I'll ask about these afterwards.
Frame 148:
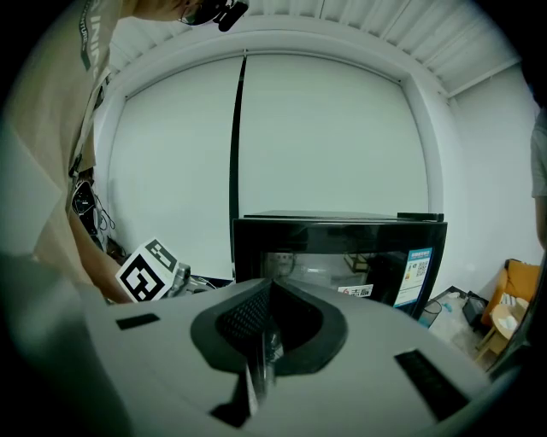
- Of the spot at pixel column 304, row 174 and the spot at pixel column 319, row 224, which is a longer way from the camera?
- the spot at pixel column 304, row 174
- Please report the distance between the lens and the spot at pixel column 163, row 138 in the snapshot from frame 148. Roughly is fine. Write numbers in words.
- eighty centimetres
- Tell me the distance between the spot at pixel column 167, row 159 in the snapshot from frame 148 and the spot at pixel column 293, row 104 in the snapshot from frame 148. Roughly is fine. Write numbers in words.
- one hundred eight centimetres
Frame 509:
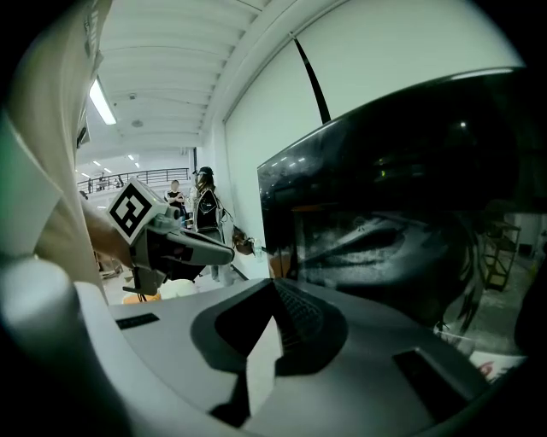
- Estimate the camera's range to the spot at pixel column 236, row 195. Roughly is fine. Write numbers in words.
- one hundred eighty-eight centimetres
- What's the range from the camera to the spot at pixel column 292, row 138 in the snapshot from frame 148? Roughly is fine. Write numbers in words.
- eighty-three centimetres
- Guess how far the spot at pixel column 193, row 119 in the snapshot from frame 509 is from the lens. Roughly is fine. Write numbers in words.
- one hundred ninety-eight centimetres
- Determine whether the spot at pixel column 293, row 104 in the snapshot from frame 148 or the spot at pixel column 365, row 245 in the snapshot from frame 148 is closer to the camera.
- the spot at pixel column 365, row 245 in the snapshot from frame 148
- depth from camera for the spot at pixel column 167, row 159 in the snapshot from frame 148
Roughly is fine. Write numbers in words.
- eighty-one centimetres
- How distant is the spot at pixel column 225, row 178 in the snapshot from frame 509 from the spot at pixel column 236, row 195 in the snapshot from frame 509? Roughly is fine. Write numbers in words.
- thirty-eight centimetres
